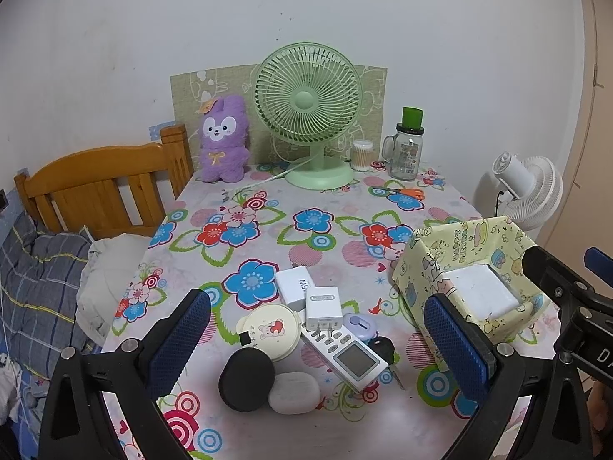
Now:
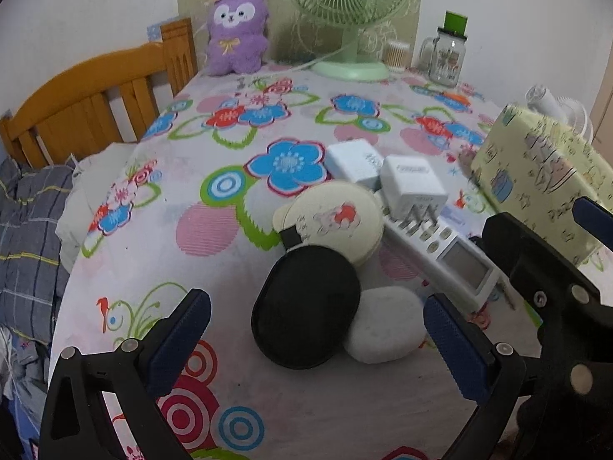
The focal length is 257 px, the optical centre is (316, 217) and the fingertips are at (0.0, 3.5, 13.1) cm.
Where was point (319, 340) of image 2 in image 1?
[252, 398]
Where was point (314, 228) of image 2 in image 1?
[258, 334]
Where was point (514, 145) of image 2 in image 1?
[416, 265]
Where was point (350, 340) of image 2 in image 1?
[269, 400]
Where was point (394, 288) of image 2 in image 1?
[301, 373]
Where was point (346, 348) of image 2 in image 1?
[269, 404]
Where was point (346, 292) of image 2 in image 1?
[266, 375]
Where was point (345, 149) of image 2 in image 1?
[287, 276]
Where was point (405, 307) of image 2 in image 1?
[304, 385]
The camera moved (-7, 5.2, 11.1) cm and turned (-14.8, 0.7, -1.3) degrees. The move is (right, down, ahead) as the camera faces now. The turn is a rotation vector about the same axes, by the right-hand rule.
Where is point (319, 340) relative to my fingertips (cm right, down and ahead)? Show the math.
In image 1: (252, 398)
Lens distortion: too large to triangulate
Estimated depth: about 12.4 cm
Right of the camera: about 0.2 cm
Down from the camera: about 6.5 cm
Offset = (right, down, depth) - fingertips = (0.2, 6.5, 12.4) - (0.0, 3.5, 13.1) = (0.2, 3.0, -0.7) cm
Between the fingers? no
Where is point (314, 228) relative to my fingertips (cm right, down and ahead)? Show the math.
In image 1: (258, 334)
Lens distortion: too large to triangulate
Estimated depth: about 18.0 cm
Right of the camera = (x - centre x) * depth / focal length = (314 - 316) * 18.0 / 257 = -0.1 cm
Down from the camera = (y - centre y) * depth / focal length = (228 - 217) * 18.0 / 257 = 0.8 cm
Offset = (right, down, depth) - fingertips = (-0.1, 0.8, 18.0) - (0.0, 3.5, 13.1) = (-0.1, -2.7, 4.9) cm
Between the fingers? no
